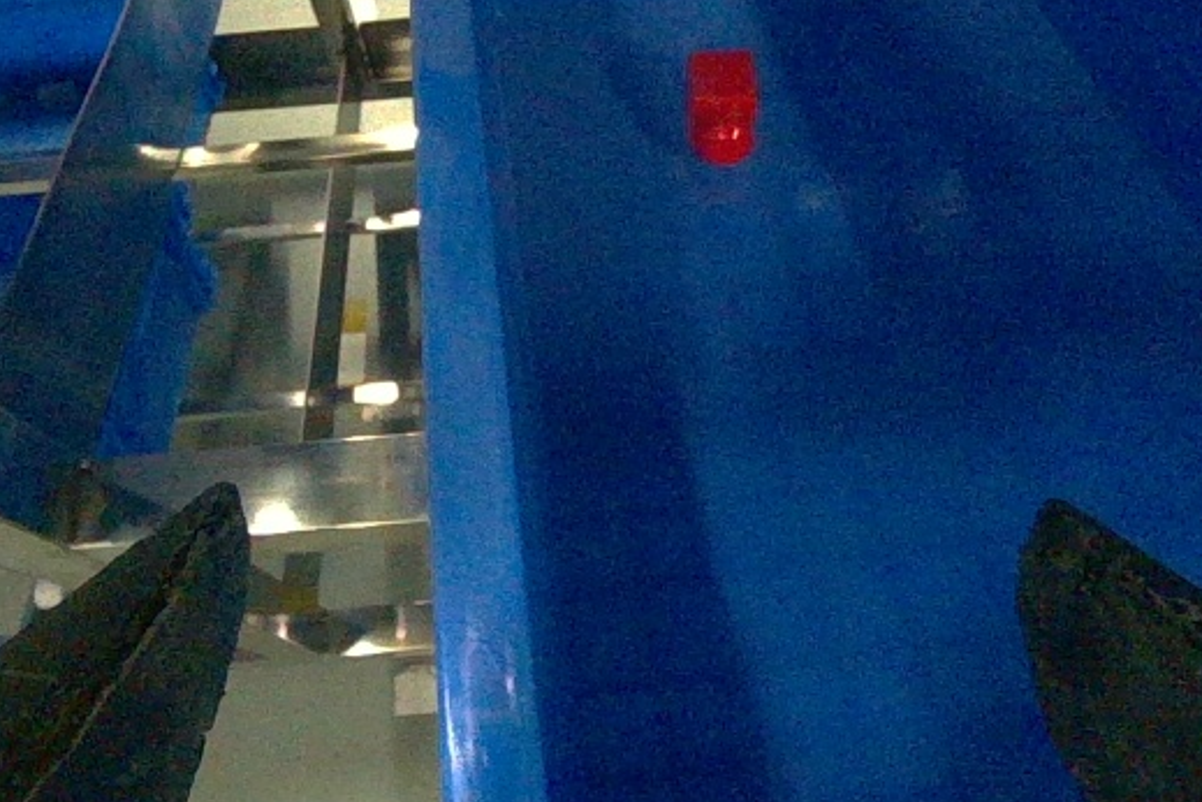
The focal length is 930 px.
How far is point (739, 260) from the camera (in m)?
0.431
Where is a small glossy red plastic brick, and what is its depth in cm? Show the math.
Pixel: (721, 75)
Edge pixels: (722, 52), (722, 165)
Size in pixels = 165 - 52 = 113 px
True size ~ 5.8 cm
Depth = focal length * true size / size in pixels = 930 * 5.8 / 113 = 47.7 cm
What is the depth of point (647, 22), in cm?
53.3
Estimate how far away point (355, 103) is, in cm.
120.1
